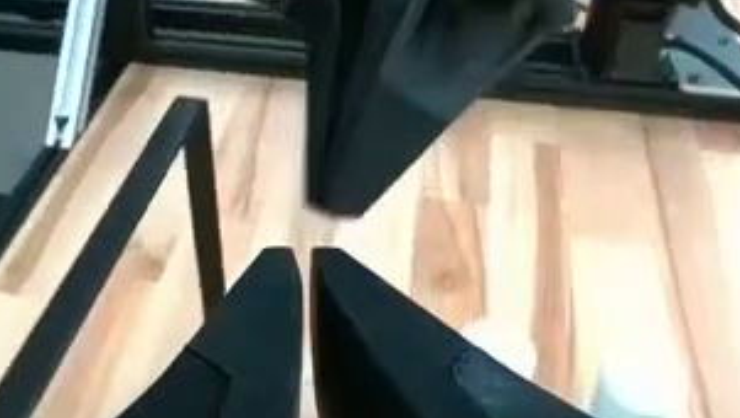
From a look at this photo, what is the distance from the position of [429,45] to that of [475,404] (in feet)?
0.488

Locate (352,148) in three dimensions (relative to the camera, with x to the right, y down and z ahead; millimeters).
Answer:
(-5, -15, 203)

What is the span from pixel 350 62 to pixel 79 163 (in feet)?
1.148

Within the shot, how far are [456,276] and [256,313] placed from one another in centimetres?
37.8

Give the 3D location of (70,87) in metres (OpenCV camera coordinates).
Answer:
(-0.206, -0.083, 0.524)

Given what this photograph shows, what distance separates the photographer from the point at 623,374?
0.933ft

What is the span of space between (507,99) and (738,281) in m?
0.192

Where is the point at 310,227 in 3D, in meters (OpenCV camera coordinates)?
(-0.036, 0.010, 0.477)

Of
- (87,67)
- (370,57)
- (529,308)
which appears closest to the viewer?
(370,57)

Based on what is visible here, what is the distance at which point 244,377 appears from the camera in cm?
7.0

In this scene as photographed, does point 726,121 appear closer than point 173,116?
No

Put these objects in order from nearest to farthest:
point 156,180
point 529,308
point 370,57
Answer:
point 370,57 → point 156,180 → point 529,308

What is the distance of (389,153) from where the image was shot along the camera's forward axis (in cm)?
20.8

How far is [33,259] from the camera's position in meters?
0.441

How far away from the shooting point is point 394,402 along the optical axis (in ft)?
0.233

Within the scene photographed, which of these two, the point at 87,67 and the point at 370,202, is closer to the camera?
the point at 370,202

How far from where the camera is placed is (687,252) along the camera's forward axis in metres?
0.481

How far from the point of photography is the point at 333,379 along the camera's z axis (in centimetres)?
9.0

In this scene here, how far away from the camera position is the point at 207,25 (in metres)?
0.616

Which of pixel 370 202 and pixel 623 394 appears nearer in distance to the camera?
pixel 370 202

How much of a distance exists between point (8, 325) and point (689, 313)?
1.168 feet

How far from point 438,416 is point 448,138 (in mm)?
487

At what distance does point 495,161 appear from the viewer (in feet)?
1.755
